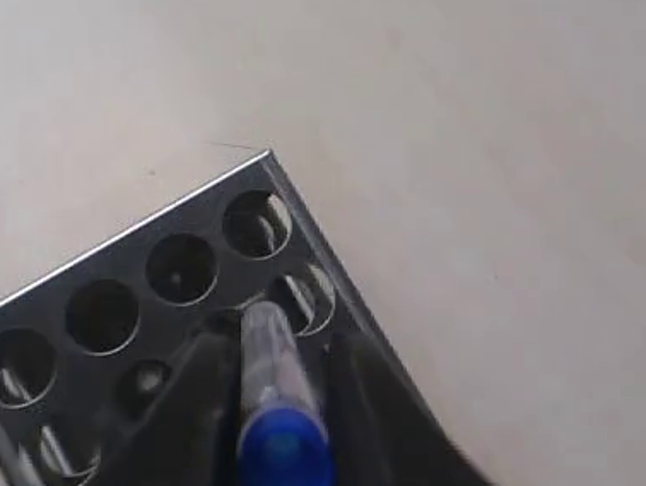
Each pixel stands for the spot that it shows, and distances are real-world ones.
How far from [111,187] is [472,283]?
153 mm

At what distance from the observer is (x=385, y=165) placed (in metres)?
0.358

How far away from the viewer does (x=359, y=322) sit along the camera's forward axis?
255mm

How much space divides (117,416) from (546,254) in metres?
0.200

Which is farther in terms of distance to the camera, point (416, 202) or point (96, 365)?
point (416, 202)

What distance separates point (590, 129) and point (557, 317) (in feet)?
0.281

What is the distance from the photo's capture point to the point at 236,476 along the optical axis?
0.107 meters

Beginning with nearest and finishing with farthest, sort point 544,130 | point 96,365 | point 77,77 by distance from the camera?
point 96,365 < point 77,77 < point 544,130

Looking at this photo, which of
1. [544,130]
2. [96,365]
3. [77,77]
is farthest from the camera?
[544,130]

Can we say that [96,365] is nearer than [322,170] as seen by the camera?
Yes

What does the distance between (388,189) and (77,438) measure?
170 millimetres

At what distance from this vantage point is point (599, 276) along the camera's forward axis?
36.4cm

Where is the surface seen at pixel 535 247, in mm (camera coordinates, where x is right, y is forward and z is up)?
(90, 362, -1)

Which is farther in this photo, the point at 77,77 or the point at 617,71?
the point at 617,71

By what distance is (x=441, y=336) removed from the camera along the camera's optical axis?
1.144 feet

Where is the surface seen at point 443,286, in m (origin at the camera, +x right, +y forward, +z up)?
(0.050, 0.353, -0.018)

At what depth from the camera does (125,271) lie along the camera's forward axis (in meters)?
0.245

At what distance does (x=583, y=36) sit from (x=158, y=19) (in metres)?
0.192

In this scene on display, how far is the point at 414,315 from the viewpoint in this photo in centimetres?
34.9

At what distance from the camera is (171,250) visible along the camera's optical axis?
0.250m

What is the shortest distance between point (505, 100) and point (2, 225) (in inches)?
8.59

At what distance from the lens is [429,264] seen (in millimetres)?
353

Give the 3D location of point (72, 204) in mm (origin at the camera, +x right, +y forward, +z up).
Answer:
(-100, 332, 15)
